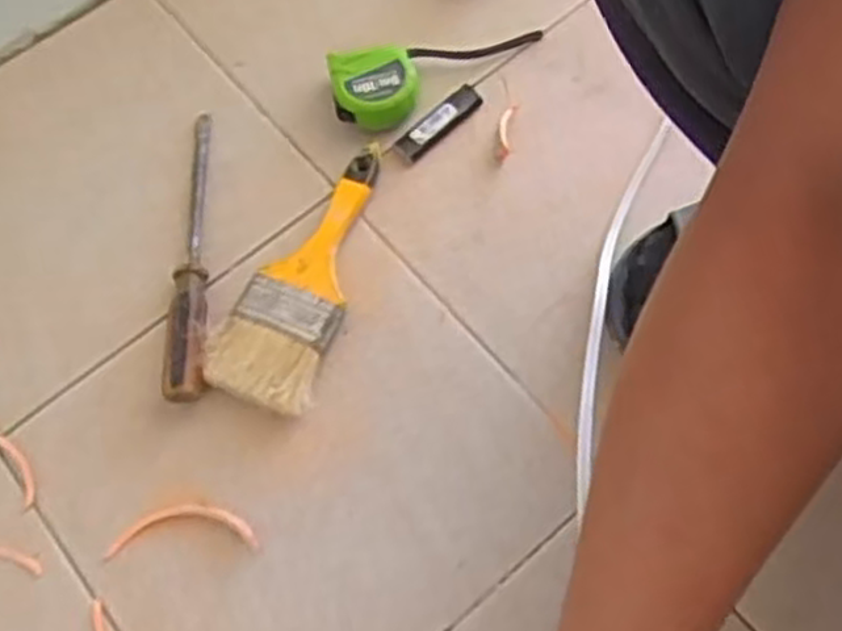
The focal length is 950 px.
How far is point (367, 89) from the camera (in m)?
0.724
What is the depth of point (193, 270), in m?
0.681
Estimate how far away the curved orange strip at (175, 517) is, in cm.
62.0
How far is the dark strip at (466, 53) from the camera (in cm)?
76.4
